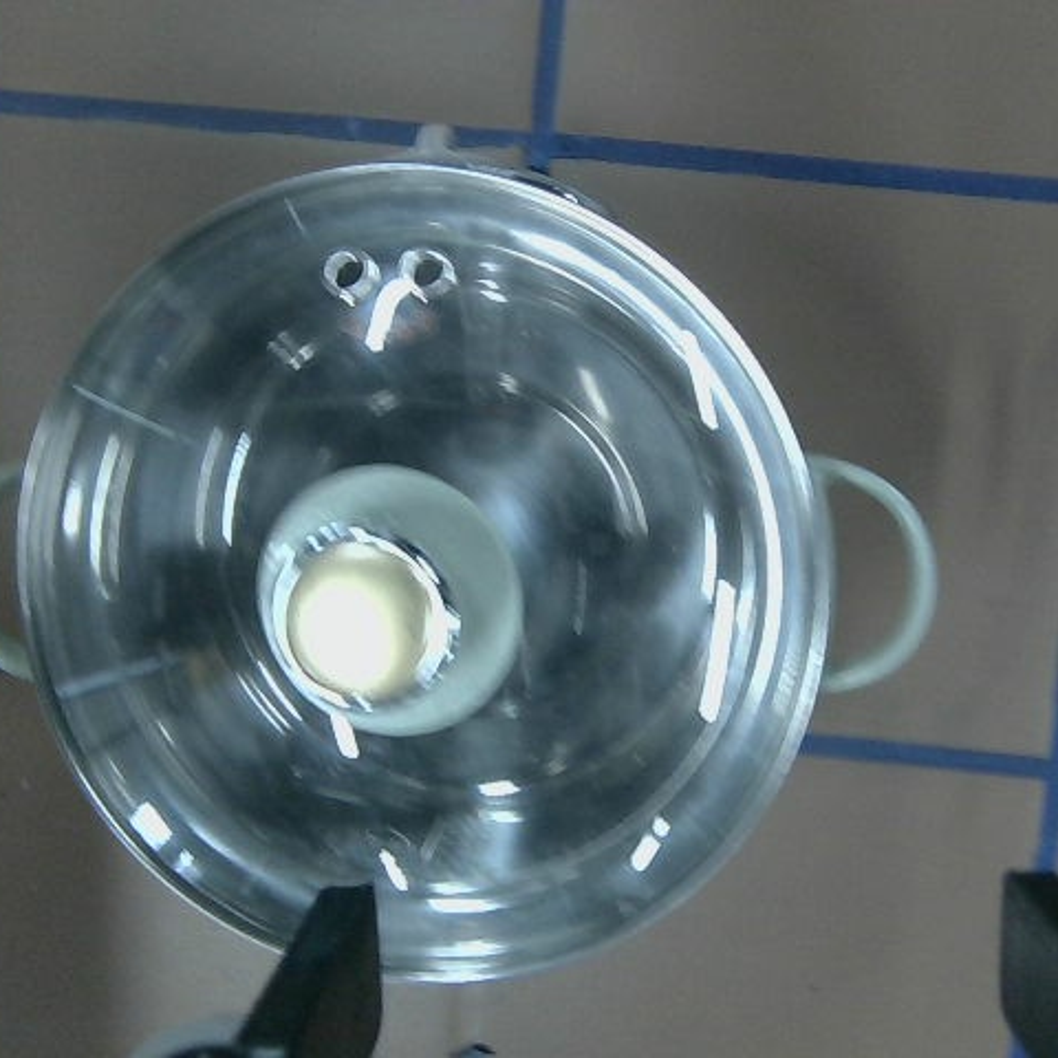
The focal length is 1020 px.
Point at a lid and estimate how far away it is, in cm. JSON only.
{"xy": [422, 571], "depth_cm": 24.9}
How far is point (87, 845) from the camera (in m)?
0.443
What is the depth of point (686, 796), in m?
0.330
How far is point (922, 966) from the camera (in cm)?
43.0
